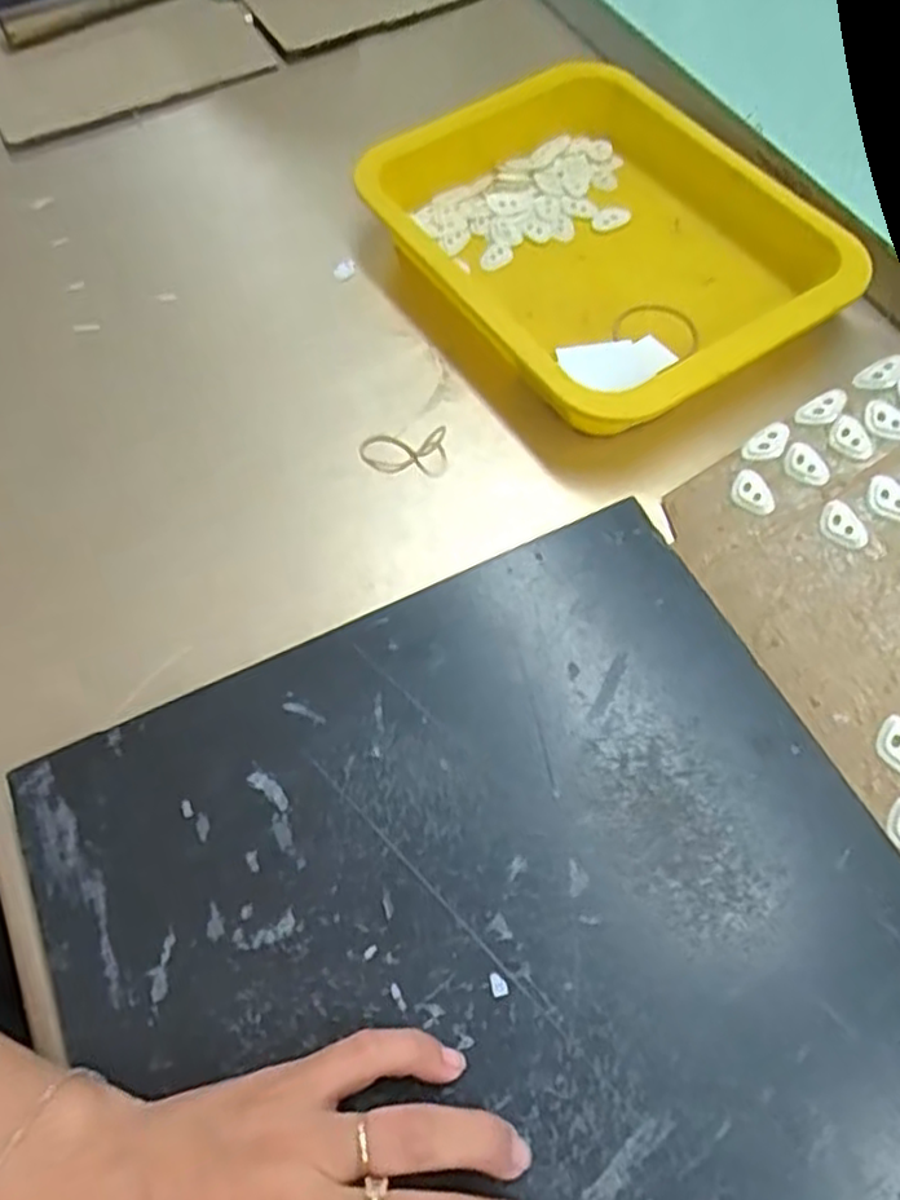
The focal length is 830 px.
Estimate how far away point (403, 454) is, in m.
0.43
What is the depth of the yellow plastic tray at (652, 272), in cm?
48.9
